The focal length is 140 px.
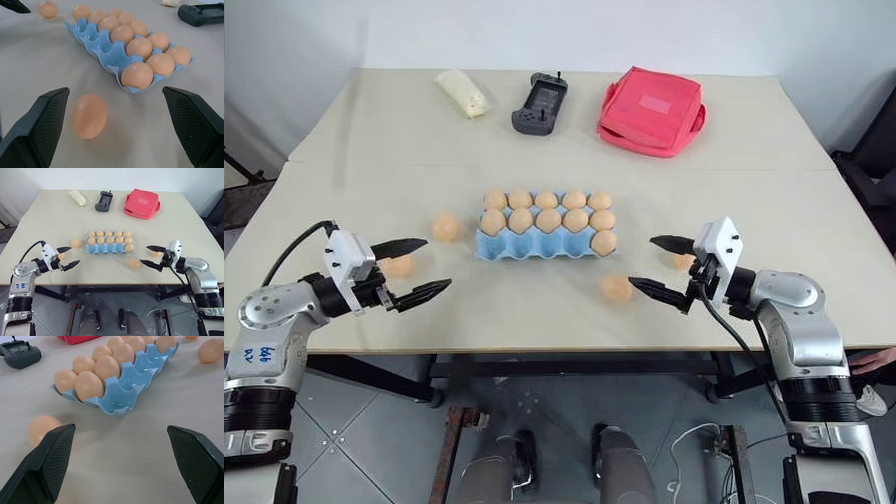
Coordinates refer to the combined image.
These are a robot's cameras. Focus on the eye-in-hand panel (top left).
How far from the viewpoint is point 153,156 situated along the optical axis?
138 millimetres

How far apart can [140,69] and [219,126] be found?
12.7 centimetres

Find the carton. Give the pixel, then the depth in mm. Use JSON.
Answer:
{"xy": [91, 41], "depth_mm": 252}

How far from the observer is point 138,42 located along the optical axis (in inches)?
8.79

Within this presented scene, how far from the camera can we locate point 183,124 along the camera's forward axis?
0.077 m

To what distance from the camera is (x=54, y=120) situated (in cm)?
7.4

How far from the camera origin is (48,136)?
0.219 feet

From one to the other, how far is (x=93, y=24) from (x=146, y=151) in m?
0.251

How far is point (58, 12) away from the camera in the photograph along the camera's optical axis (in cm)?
41.0

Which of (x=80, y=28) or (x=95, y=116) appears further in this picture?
(x=80, y=28)

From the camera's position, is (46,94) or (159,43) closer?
(46,94)

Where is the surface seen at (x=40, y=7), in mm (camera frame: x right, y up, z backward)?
(-180, 196, -356)

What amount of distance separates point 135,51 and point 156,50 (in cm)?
3.9

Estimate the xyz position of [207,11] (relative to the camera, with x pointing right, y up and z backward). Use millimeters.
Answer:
(299, 221, -421)

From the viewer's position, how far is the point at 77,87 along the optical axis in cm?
20.4

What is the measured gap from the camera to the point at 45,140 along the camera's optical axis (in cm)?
6.4

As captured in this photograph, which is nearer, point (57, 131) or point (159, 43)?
point (57, 131)

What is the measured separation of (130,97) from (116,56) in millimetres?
74
